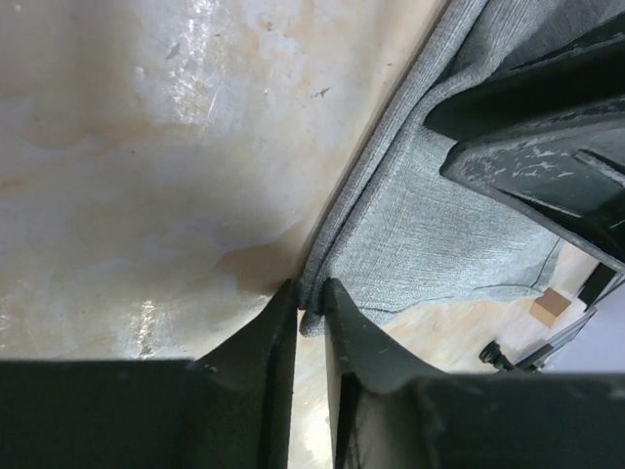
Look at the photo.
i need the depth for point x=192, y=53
8.4 cm
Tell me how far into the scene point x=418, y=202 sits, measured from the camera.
16.3 cm
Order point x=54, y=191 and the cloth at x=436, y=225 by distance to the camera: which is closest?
point x=54, y=191
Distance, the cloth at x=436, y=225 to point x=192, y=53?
12.7 cm
